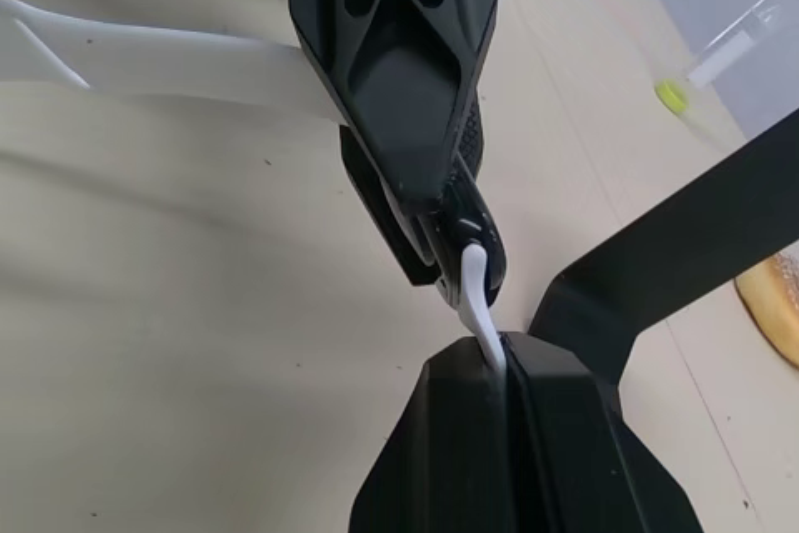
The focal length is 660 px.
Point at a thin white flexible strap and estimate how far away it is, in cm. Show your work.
Location: (476, 317)
Edge pixels: (466, 246), (486, 361)
Size in pixels = sqrt((486 - 466)**2 + (361 - 246)**2) = 117 px
Physical size ~ 1.5 cm
Depth = focal length * physical size / size in pixels = 660 * 1.5 / 117 = 8.5 cm
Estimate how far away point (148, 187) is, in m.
0.19
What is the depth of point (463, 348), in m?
0.08
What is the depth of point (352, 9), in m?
0.09
